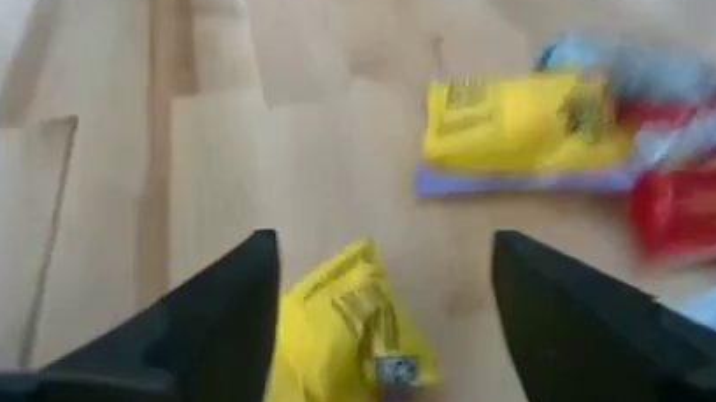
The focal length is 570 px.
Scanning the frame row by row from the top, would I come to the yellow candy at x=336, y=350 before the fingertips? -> No
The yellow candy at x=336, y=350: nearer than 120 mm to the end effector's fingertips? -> Yes
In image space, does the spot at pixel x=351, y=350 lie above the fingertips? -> No
